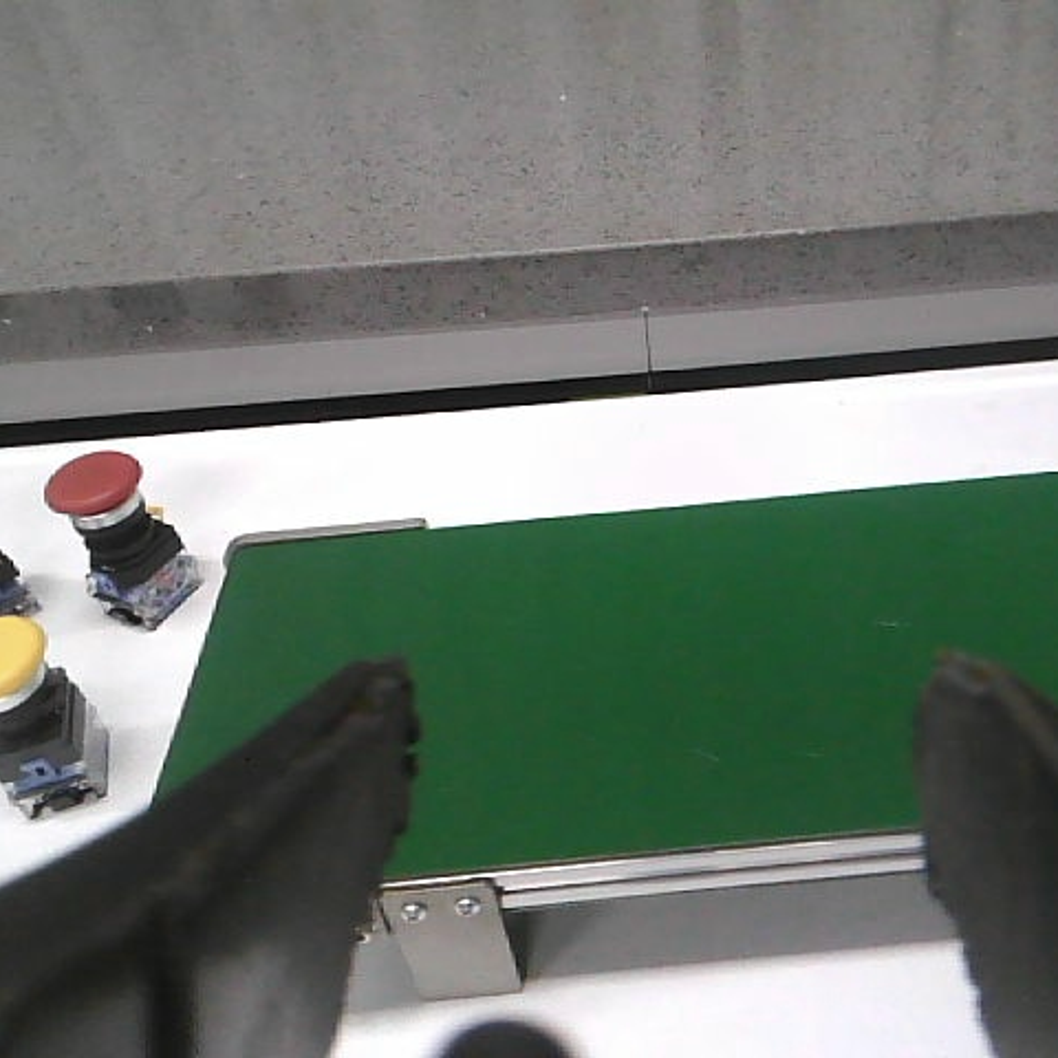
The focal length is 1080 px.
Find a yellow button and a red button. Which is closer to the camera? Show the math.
Yellow button: at (1, 649), depth ≈ 38.5 cm
Red button: at (95, 483), depth ≈ 45.1 cm
Depths: 38.5 < 45.1
Answer: yellow button
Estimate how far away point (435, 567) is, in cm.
41.5
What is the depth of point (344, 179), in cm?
60.5
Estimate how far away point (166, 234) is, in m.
0.568
